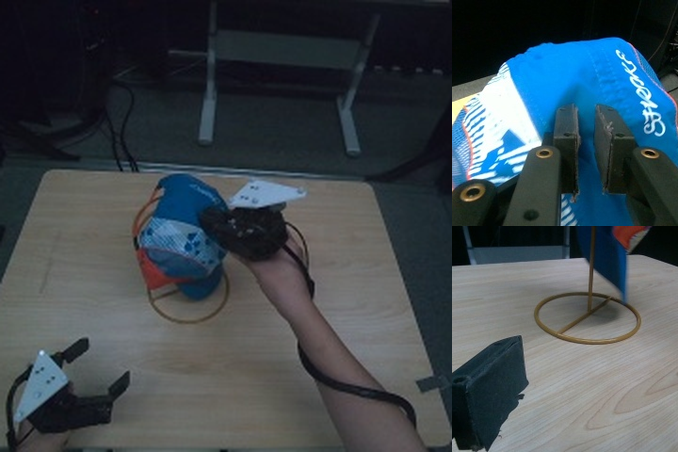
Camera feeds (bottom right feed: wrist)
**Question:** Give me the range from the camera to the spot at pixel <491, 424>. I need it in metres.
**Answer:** Close to 0.073 metres.

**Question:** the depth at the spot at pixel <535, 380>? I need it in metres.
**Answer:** Maybe 0.199 metres.

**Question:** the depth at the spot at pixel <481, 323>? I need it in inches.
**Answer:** It's 11.2 inches away.

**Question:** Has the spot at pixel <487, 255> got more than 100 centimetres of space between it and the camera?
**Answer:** Yes

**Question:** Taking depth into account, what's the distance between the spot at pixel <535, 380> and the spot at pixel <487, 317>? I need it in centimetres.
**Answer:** 14.3 centimetres

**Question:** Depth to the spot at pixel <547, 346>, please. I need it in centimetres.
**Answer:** 24.4 centimetres.

